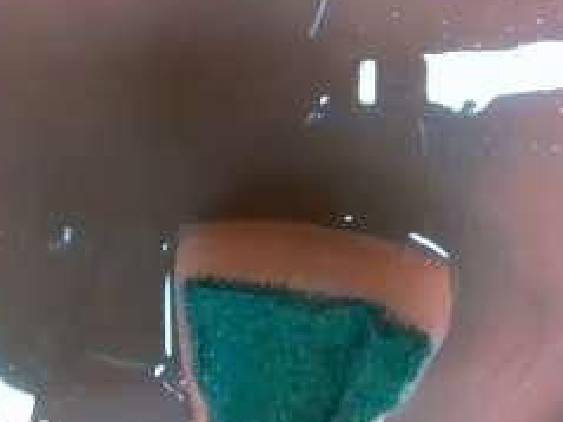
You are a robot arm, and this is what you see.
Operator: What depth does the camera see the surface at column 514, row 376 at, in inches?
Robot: Its depth is about 6.5 inches.
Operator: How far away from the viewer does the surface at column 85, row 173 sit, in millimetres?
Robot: Somewhere near 148 millimetres.
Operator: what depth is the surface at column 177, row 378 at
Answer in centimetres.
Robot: I'd estimate 16.3 centimetres.
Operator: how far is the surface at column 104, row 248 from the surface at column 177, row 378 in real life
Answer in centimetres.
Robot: approx 3.3 centimetres
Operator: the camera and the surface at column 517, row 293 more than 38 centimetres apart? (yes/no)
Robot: No.
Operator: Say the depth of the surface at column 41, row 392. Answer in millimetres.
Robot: 162 millimetres or so.
